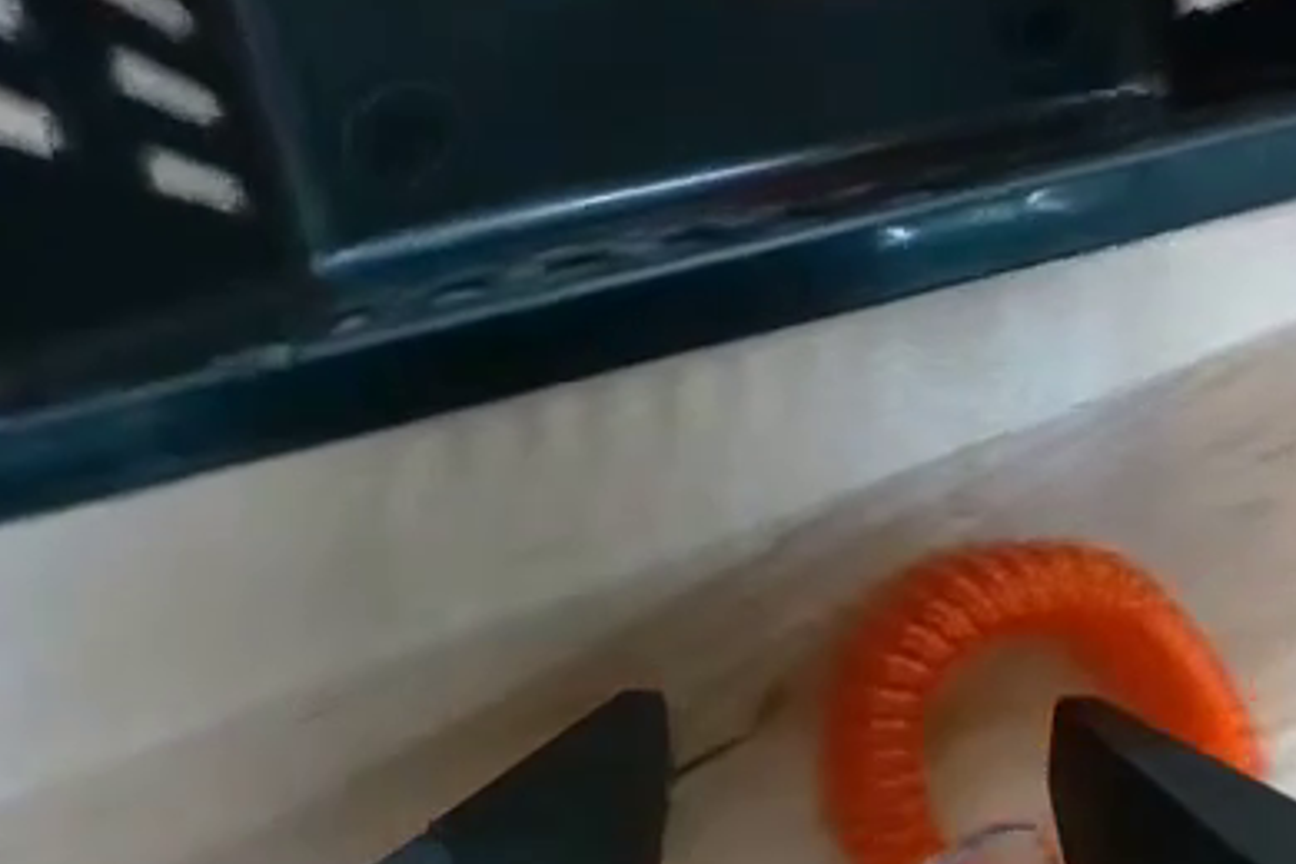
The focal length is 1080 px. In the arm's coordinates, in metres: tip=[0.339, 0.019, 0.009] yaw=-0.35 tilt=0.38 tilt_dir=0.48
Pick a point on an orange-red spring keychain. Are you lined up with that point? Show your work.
Orange-red spring keychain: at (1061, 593)
Going straight down, the gripper lands at: (869, 747)
Error right in the image ~ 0.022 m
Error up in the image ~ 0.015 m
Image right, in the arm's axes = (cos(yaw), sin(yaw)) = (cos(-0.35), sin(-0.35)) = (0.939, -0.343)
Image up, in the arm's axes = (-sin(yaw), cos(yaw)) = (0.343, 0.939)
Move = error right * image right + error up * image up = 0.022 * (0.939, -0.343) + 0.015 * (0.343, 0.939) = (0.026, 0.007) m
Target = tip + move = (0.339, 0.019) + (0.026, 0.007) = (0.365, 0.026) m
Length of the move = sqrt(0.026**2 + 0.007**2) = 0.027 m
Lined up (within 0.02 m)? 0.027 >= 0.02, so no
